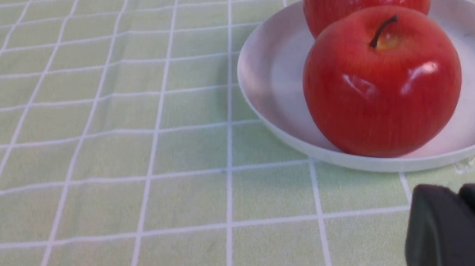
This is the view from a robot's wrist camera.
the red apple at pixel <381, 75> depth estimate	23 cm
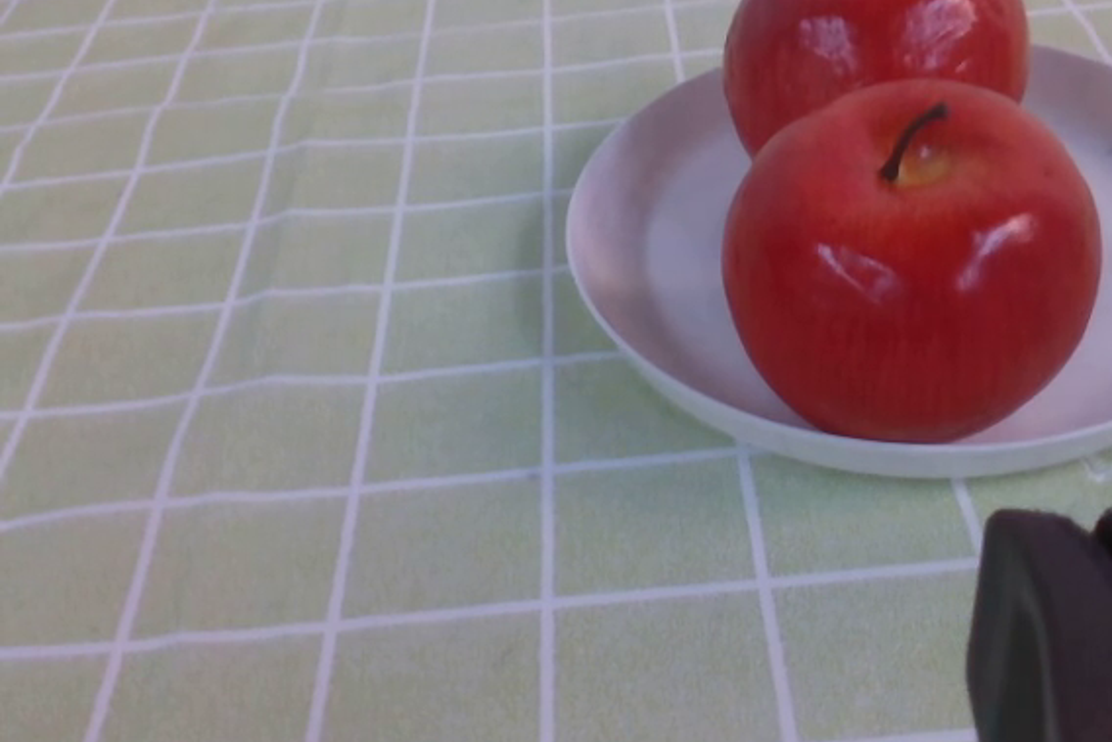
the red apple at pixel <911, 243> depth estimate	23 cm
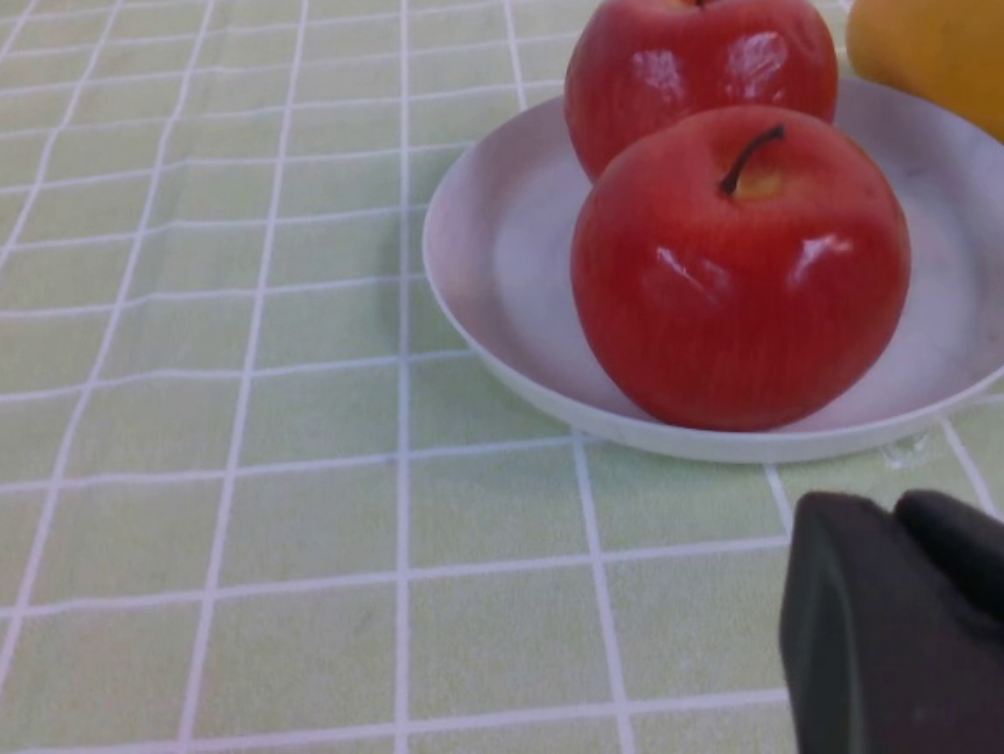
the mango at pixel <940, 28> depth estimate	34 cm
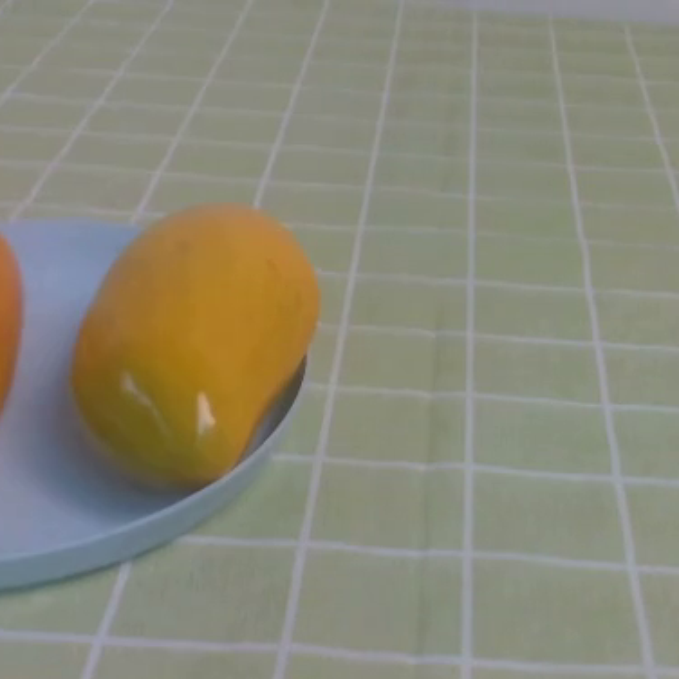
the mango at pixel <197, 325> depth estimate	32 cm
